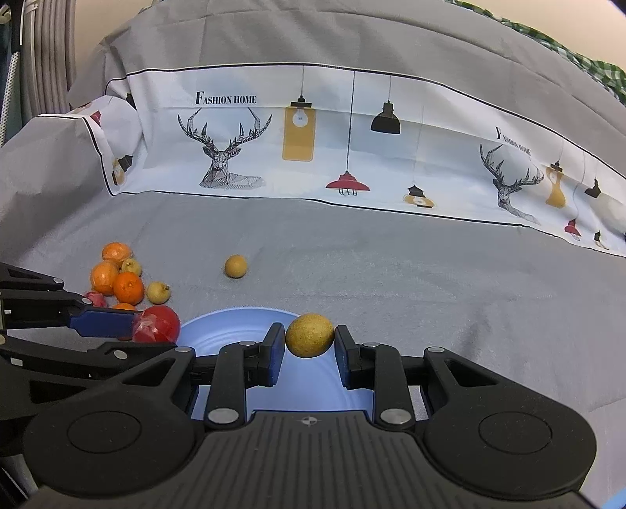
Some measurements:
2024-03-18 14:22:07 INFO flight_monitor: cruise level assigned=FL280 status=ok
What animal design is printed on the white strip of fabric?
Antlered deer heads
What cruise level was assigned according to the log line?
FL280
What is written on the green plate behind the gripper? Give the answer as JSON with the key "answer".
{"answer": "The plate behind the gripper is light blue, not green, and no writing is visible on it."}
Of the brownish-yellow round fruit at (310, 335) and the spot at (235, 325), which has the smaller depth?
brownish-yellow round fruit
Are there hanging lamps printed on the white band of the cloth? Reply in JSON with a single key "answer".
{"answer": "yes"}
